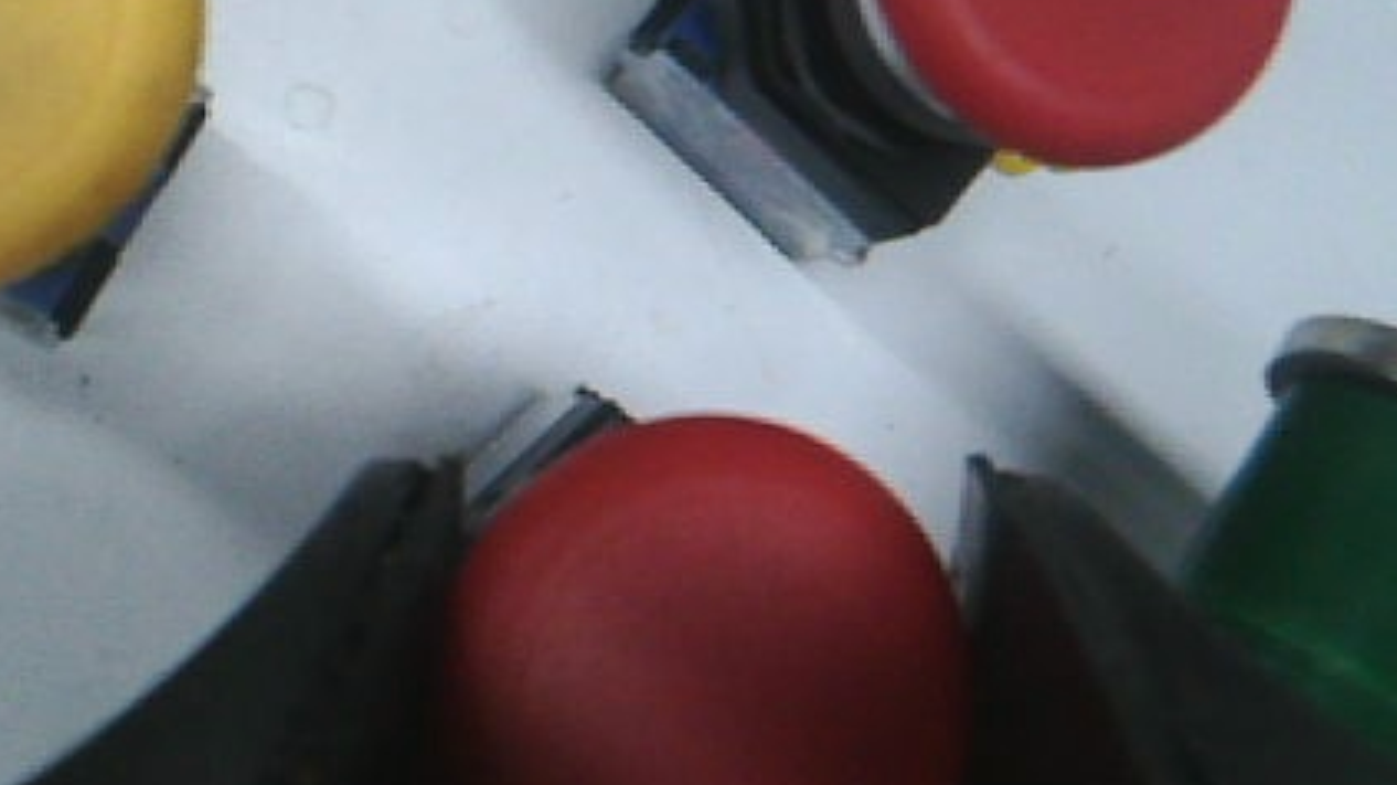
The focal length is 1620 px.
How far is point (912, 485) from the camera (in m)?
0.202
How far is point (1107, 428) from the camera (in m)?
0.212
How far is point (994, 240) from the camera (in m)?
0.209
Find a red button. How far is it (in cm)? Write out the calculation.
Pixel: (690, 763)
Endpoints: (430, 680), (961, 756)
Span in the image = sqrt((961 - 430)^2 + (756 - 680)^2) = 536 px
Real span ≈ 3.6 cm
Depth = focal length * real span / span in the image = 1620 * 3.6 / 536 = 10.9 cm
